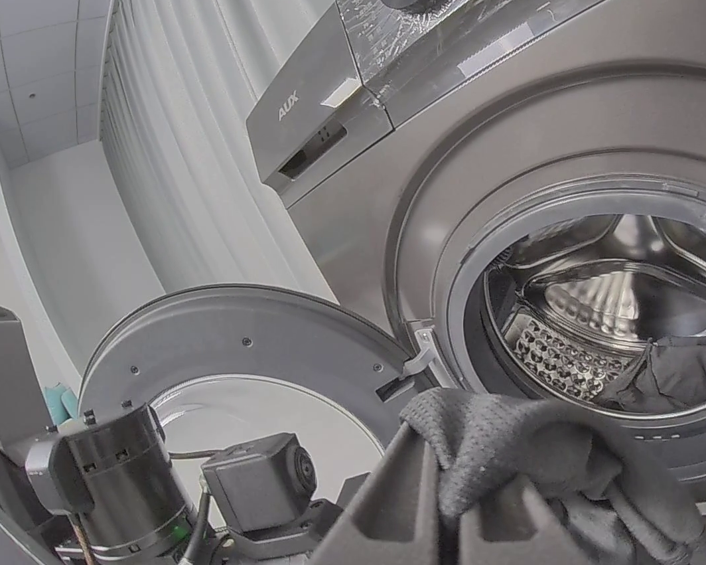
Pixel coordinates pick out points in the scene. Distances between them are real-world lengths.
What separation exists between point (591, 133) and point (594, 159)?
1.7 cm

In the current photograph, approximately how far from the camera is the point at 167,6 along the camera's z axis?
1395 mm

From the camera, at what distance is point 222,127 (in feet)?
4.669

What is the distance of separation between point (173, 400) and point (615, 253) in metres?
0.600

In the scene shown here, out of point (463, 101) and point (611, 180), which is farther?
point (463, 101)

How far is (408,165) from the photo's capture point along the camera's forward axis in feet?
0.830

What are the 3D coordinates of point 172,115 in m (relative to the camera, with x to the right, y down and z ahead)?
(-1.085, -0.900, 1.798)

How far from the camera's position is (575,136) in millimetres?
165

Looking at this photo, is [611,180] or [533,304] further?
[533,304]

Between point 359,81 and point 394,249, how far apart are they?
0.511ft

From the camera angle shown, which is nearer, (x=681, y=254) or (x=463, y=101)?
(x=463, y=101)

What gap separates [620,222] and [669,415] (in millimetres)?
273

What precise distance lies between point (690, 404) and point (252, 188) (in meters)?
1.543

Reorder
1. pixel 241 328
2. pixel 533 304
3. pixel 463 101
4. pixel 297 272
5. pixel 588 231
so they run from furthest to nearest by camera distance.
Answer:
pixel 297 272, pixel 533 304, pixel 588 231, pixel 241 328, pixel 463 101

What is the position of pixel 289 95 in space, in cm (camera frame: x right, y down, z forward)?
(-6.9, -17.9, 31.2)

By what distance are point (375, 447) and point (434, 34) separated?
1.245 feet

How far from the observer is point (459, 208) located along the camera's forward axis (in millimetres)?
255

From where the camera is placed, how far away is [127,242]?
345.0cm

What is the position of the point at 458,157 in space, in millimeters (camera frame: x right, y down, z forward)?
(74, -91, 230)

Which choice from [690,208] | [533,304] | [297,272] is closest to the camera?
[690,208]

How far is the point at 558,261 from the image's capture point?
50.3 centimetres

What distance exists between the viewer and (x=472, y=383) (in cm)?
34.7

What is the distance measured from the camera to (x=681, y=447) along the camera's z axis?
23.9 cm
